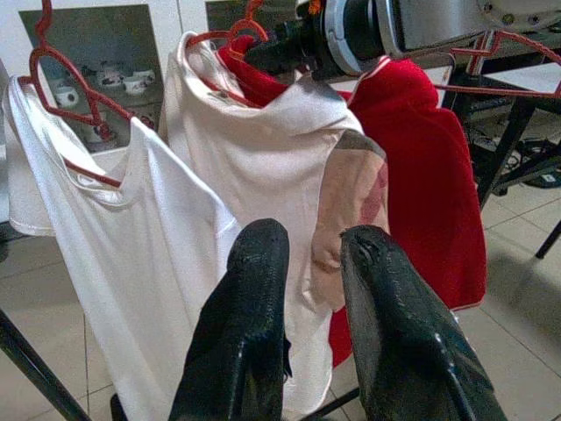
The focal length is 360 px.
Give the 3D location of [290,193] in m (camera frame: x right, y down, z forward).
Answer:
(0.008, -0.017, 0.358)

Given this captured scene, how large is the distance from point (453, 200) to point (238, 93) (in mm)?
270

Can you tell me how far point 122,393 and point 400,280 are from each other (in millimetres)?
597

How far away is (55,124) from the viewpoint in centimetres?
34.2

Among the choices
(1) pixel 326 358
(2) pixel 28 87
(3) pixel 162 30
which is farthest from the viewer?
(3) pixel 162 30

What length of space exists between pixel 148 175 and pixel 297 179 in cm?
13.7

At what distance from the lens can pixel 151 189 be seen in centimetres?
33.1

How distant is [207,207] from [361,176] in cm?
13.8

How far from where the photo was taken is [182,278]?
363 millimetres

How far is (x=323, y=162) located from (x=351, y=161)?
27 mm

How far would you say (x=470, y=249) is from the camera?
42.7cm

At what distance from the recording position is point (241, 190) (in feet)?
1.295

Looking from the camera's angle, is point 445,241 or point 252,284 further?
point 445,241

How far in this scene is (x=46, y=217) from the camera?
0.402 metres

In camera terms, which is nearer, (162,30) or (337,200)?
(337,200)

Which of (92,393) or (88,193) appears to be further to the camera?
(92,393)

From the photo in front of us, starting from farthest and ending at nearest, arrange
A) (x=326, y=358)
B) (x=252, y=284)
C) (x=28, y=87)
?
1. (x=326, y=358)
2. (x=28, y=87)
3. (x=252, y=284)

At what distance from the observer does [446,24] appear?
0.215 meters

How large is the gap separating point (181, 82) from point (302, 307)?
0.285 m

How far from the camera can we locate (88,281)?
0.430m

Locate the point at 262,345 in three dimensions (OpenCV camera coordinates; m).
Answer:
(-0.003, 0.023, 0.062)

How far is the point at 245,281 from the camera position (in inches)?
2.81

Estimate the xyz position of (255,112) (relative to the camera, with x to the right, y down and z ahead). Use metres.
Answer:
(-0.025, -0.091, 0.337)
